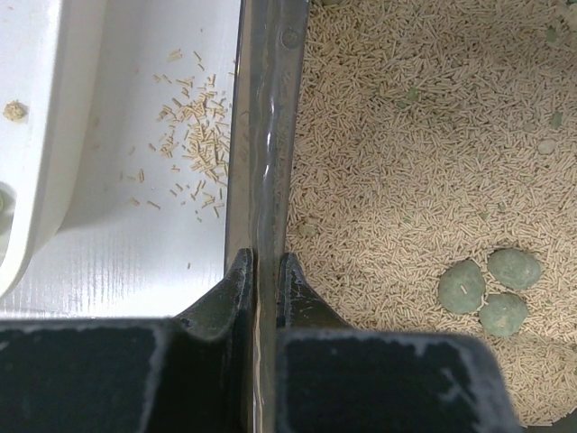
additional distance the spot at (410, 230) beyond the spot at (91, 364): 20 centimeters
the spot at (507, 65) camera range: 21 centimeters
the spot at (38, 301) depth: 26 centimeters
